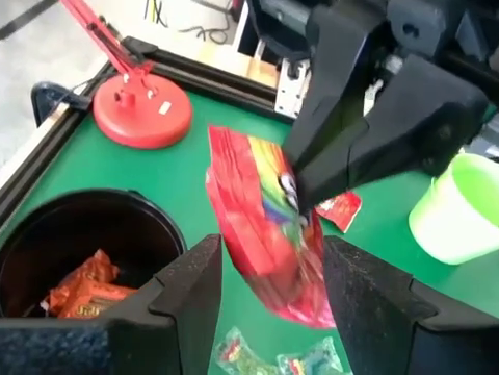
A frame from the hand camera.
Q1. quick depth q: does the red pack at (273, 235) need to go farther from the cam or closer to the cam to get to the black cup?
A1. Farther.

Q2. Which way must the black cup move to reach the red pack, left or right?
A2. Right.

